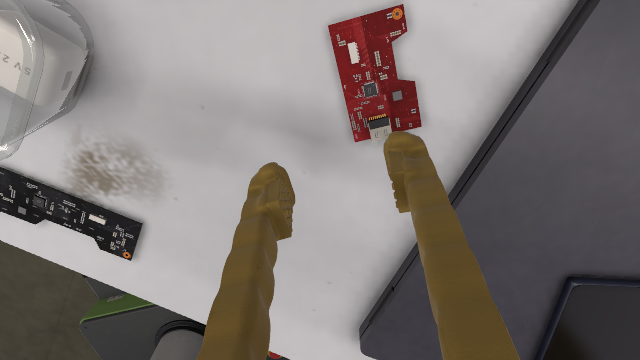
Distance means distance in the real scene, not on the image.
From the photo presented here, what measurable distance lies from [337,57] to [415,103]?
0.05 metres

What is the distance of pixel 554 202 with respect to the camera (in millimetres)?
217

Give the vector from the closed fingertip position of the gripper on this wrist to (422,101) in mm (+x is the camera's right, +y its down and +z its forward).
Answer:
(53, -44, 40)

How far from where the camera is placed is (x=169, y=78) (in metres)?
0.21

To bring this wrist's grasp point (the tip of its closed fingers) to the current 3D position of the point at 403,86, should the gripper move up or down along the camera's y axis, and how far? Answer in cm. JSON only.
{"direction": "up", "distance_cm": 5.2}

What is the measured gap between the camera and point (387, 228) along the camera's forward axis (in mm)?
251

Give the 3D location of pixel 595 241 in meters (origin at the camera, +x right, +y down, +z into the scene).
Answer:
(0.178, 0.040, 0.227)

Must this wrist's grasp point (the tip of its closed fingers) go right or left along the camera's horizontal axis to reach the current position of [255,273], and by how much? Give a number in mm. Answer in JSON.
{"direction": "left", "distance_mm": 28}

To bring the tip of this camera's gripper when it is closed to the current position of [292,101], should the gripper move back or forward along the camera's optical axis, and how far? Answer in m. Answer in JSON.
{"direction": "forward", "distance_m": 0.043}

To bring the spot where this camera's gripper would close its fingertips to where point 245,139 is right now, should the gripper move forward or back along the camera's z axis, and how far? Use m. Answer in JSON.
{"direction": "forward", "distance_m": 0.054}

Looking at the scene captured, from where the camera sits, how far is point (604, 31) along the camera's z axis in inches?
6.97

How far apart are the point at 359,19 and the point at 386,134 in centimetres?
6.7

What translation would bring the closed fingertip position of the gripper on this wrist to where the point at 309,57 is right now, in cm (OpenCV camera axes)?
(-1.5, -6.8, 3.2)

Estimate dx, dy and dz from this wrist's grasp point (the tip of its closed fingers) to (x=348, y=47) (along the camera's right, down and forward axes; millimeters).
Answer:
(7, -71, 24)

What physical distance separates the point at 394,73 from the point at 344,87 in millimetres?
30

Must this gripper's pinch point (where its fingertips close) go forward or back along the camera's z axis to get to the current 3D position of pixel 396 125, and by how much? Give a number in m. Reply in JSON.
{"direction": "forward", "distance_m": 0.043}

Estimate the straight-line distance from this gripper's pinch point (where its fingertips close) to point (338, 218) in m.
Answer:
0.08

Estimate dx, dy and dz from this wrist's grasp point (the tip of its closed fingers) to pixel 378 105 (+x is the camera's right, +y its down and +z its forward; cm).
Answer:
(2.7, -4.1, 3.9)

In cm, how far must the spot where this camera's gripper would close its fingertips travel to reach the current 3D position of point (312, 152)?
5.9

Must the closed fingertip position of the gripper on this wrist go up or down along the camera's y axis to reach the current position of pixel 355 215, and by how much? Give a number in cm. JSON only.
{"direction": "down", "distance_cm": 2.9}
